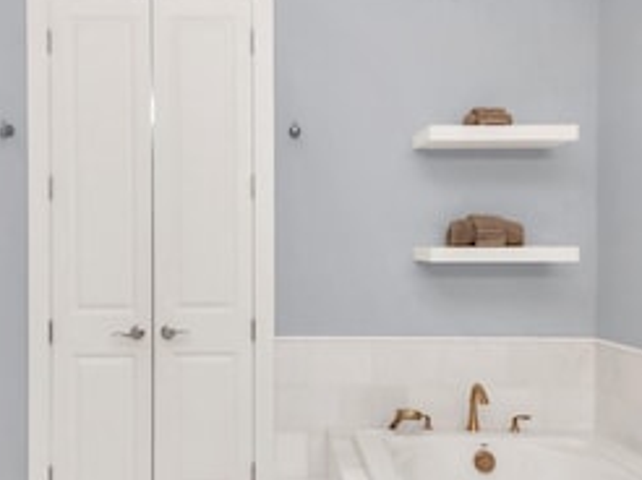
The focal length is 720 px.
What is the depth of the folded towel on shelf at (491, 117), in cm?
262.3
